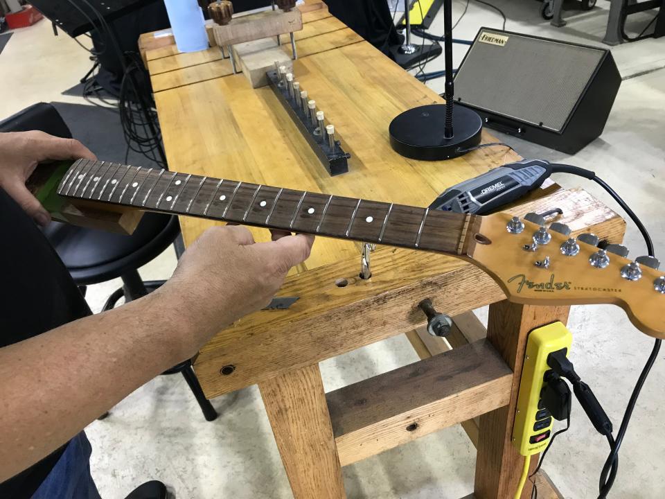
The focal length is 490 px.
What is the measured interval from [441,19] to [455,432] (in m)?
3.22

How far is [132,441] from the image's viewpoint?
1436mm

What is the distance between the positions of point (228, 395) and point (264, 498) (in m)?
0.35

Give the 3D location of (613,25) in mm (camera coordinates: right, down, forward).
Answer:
(1651, -1313, 2879)

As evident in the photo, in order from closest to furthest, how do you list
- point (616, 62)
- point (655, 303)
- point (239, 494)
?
point (655, 303) → point (239, 494) → point (616, 62)

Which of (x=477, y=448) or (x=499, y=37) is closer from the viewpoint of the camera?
(x=477, y=448)

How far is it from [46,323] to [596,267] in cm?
76

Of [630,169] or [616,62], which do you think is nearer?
[630,169]

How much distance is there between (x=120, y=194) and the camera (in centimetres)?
80

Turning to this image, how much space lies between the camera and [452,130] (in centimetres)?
92

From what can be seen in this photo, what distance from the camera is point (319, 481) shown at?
0.85 meters

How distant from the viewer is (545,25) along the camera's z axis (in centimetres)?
333

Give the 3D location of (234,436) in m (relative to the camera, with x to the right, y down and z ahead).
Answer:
(-0.28, 0.54, 1.42)

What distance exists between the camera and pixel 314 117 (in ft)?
3.32

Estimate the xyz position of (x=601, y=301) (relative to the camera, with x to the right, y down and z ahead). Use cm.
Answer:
(28, 5, 51)

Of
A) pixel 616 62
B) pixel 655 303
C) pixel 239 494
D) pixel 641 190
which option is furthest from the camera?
pixel 616 62

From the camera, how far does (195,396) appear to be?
146 cm

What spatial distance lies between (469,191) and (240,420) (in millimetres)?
1074

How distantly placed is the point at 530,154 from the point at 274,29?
1364 millimetres

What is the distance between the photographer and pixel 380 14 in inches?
116

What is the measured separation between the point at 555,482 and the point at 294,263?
100 cm

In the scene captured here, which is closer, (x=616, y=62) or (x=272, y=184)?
(x=272, y=184)

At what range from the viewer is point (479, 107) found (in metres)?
2.27
